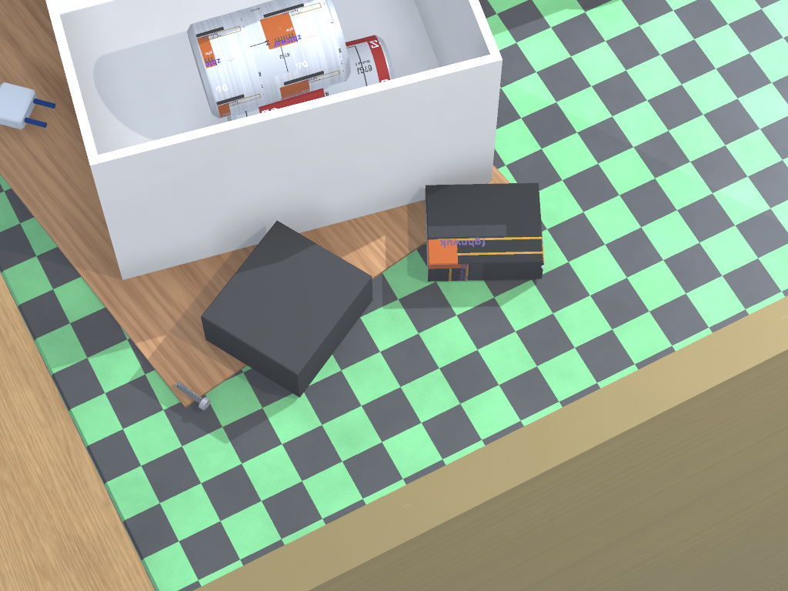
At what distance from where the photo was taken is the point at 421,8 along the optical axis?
151.3cm

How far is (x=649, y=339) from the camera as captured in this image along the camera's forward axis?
1396 mm

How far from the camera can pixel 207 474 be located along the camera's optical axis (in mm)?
1347

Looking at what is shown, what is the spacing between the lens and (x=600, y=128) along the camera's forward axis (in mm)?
1483

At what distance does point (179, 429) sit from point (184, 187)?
0.18 m

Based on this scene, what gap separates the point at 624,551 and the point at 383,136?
0.55m

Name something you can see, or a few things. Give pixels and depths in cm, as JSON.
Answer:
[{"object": "can", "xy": [268, 54], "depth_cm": 136.3}, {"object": "box", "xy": [483, 232], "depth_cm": 140.3}]

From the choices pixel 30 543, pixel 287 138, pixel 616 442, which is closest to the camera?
pixel 616 442

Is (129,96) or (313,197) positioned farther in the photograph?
(129,96)

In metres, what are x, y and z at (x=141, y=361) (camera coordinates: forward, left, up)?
(1.388, 0.191, -0.050)

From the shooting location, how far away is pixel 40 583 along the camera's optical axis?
1983 mm

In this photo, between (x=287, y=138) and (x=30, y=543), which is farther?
(x=30, y=543)

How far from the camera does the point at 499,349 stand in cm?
139.3

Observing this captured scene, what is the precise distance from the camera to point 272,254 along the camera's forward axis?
1.38 metres

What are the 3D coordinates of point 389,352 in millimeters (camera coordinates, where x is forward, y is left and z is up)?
(1392, 3, -43)

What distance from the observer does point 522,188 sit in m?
1.42

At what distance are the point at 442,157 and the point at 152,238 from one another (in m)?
0.23

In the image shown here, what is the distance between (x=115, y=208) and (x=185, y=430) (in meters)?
0.17
